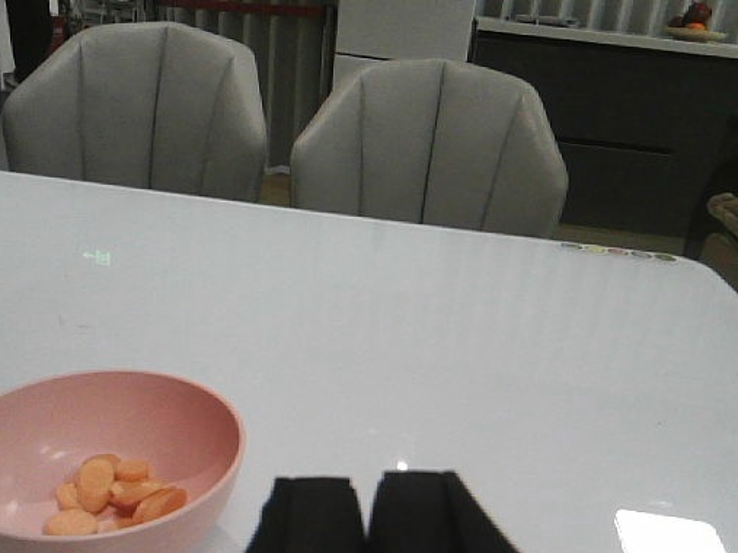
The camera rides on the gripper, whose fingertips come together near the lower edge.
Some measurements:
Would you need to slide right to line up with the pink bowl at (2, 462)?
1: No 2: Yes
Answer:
1
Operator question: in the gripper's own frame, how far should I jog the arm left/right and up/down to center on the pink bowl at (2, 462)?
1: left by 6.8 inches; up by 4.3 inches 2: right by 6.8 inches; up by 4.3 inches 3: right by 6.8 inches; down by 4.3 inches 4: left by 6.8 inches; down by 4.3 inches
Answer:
4
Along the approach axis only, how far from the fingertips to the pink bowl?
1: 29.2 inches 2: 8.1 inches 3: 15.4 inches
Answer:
2
